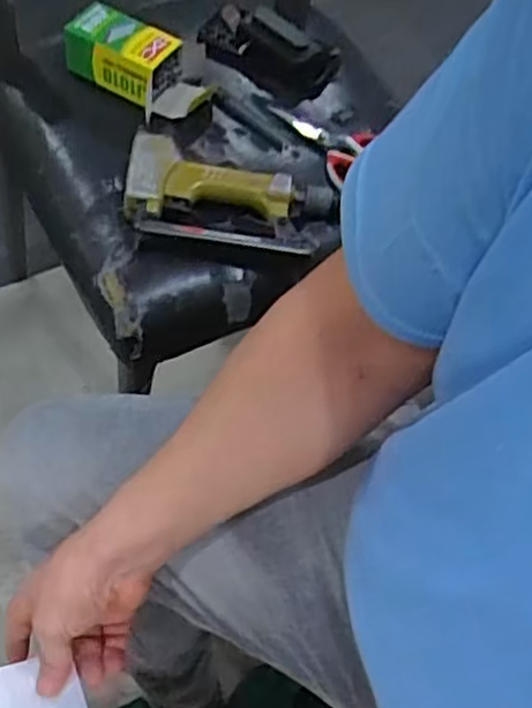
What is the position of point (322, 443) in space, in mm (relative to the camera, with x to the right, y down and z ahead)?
(34, 57, 460)

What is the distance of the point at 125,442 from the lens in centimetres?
54.7

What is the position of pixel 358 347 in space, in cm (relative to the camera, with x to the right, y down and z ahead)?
(5.2, -0.2, 43.5)

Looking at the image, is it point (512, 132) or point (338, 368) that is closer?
point (512, 132)

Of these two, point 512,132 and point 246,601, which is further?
point 246,601

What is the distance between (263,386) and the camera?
44.7 centimetres

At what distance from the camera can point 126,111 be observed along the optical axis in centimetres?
87.5

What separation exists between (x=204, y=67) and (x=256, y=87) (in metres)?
0.064

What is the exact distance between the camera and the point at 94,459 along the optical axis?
54.5 centimetres

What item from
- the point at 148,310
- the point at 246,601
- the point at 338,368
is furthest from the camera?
the point at 148,310

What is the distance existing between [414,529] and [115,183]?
0.557 meters

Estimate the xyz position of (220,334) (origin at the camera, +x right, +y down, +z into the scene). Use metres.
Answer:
(-0.049, -0.018, 0.769)

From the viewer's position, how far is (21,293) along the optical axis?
4.017ft

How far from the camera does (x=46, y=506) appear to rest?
54.6 centimetres

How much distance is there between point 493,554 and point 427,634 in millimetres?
72

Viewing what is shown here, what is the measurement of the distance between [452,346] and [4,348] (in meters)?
0.965

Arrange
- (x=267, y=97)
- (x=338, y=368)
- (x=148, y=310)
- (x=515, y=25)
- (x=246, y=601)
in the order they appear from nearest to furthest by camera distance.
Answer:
(x=515, y=25) → (x=338, y=368) → (x=246, y=601) → (x=148, y=310) → (x=267, y=97)

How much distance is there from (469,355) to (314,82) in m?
0.650

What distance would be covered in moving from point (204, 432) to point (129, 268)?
0.312 m

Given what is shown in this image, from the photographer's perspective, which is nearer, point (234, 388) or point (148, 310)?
point (234, 388)

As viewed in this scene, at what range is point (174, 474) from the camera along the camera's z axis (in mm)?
468

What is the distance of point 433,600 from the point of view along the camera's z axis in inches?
13.78

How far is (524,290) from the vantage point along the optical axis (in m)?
0.284
